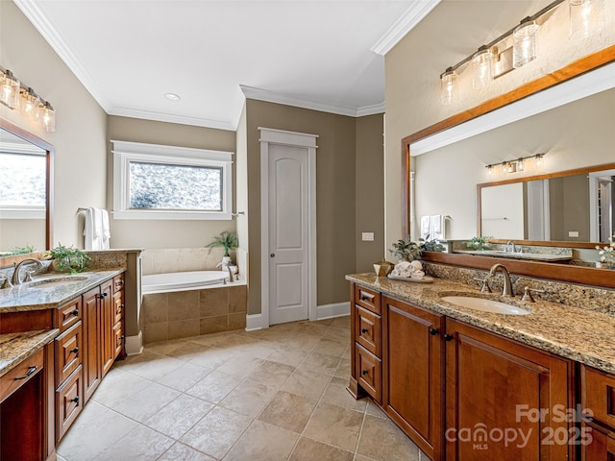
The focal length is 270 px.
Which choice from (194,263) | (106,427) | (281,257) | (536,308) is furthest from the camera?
(194,263)

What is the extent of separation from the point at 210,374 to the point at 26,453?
1.14 metres

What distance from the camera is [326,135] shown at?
3.60 m

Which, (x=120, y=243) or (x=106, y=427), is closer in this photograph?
(x=106, y=427)

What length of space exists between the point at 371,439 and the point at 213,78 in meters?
3.49

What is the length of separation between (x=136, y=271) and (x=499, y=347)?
2855mm

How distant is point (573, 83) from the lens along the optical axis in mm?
1214

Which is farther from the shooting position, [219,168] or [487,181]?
[219,168]

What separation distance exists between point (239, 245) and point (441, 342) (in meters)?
3.14

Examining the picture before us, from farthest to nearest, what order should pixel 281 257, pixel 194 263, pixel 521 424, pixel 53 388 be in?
pixel 194 263 → pixel 281 257 → pixel 53 388 → pixel 521 424

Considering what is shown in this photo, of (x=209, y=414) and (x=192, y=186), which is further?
(x=192, y=186)

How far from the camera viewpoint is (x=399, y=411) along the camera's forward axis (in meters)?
1.52

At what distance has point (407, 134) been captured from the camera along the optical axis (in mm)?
2170

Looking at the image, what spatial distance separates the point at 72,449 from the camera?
4.88ft

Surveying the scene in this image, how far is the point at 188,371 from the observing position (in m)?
2.31

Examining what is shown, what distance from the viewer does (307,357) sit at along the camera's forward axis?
100 inches

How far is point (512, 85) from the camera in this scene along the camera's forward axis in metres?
1.45

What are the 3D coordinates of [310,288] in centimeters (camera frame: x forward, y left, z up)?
(352, -4, -76)

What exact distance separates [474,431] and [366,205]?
290 centimetres

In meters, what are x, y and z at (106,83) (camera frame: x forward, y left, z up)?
(3.03, 2.25, 1.65)

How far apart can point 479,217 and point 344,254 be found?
2.14 meters

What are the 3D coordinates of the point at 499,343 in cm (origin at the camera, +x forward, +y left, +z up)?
(99, -70, -41)

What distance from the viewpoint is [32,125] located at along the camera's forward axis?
2041mm
